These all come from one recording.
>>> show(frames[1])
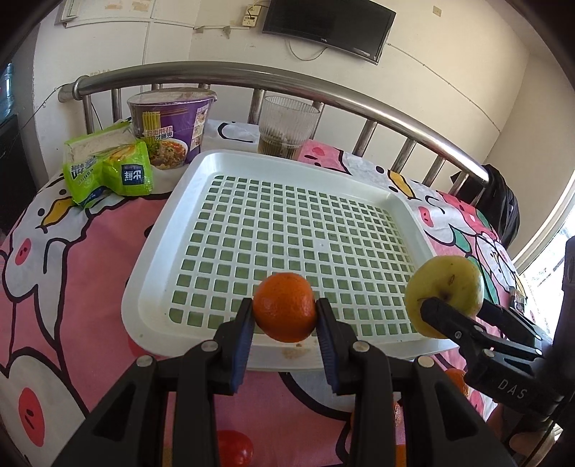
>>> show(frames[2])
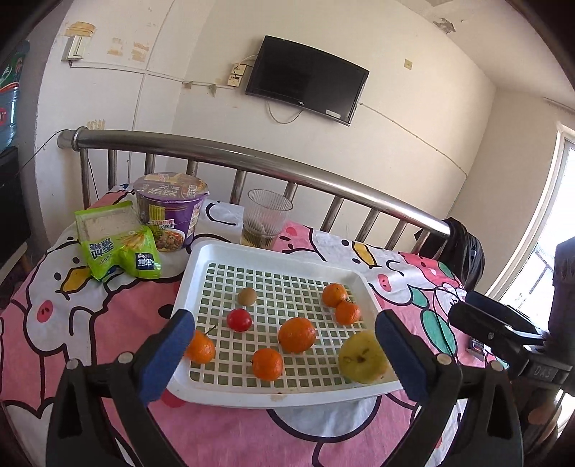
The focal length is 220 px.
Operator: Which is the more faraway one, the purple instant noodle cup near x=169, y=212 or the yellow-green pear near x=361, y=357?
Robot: the purple instant noodle cup
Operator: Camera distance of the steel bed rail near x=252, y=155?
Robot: 52.8 cm
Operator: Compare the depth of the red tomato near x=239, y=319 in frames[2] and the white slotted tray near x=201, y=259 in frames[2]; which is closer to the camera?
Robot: the red tomato
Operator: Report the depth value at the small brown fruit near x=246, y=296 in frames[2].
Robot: 29.0 cm
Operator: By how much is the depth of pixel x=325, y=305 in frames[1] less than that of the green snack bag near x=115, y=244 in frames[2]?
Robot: 12.7 cm
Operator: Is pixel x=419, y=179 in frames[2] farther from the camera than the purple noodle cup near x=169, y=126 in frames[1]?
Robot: yes
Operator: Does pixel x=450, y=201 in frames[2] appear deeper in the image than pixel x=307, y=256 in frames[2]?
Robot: yes
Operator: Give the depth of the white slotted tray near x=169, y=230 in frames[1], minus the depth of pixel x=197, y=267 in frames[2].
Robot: -13.5 cm
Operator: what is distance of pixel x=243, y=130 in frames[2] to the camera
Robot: 140.1 cm
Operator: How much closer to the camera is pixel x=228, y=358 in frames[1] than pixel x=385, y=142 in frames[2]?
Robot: 139.5 cm
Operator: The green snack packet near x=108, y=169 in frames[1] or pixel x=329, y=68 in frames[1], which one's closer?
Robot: the green snack packet near x=108, y=169 in frames[1]
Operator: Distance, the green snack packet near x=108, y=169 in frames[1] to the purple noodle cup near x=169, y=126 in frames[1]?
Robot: 9.5 cm
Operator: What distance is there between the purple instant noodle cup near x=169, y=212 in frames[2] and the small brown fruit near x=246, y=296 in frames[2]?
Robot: 17.1 cm
